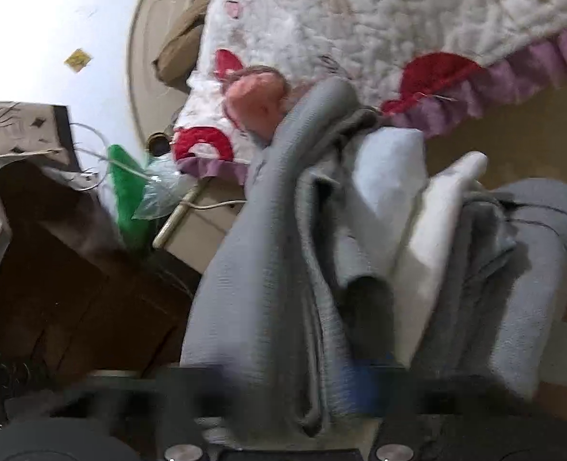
the green plastic bag seen at (126, 186) vs the white cloth seen at (428, 225), which is further away
A) the white cloth
B) the green plastic bag

B

Which is the more faraway one, point (2, 126) or point (454, 304)?
A) point (454, 304)
B) point (2, 126)

B

Please report the distance between the lens and point (486, 272).
A) 37.5 cm
B) 18.3 cm

B

Please report the distance between the lens and point (442, 319).
A) 35.7 cm
B) 16.8 cm

B

Tell me the distance between the camera and point (125, 154).
A) 15.7 cm
B) 73.4 cm
C) 33.9 cm
D) 7.2 cm

B

What's the depth of point (239, 25) in this frame?
A) 53.1 cm
B) 24.2 cm

A

If I'm looking through this camera, how far away is point (553, 340)?
A) 15.5 cm
B) 42.5 cm
C) 9.3 cm
D) 25.6 cm

D

